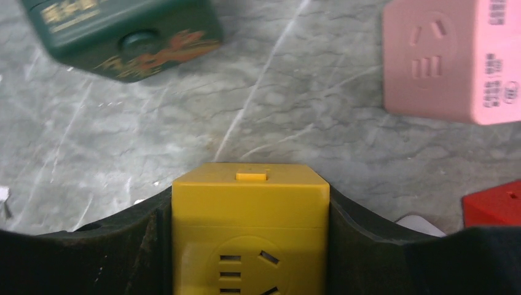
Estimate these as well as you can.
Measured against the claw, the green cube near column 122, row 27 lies left.
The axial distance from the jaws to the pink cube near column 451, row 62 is 0.7 cm.
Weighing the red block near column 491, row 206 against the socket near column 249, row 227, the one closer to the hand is the socket.
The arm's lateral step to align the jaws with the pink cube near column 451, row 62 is 7.6 cm right.
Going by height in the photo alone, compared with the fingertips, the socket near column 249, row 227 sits lower.
